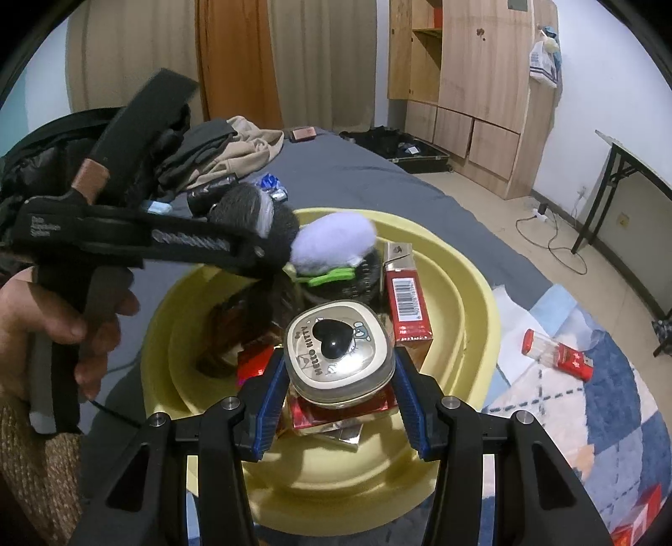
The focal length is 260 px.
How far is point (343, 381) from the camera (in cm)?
9.3
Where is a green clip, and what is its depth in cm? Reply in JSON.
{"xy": [328, 276], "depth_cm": 15.8}
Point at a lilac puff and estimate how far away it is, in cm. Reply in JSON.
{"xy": [334, 242], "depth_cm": 15.9}
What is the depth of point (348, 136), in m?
1.691
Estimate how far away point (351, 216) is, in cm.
17.0
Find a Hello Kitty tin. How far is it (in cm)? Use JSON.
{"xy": [339, 353], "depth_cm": 9.9}
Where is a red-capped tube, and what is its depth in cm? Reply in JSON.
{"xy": [555, 355], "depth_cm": 15.8}
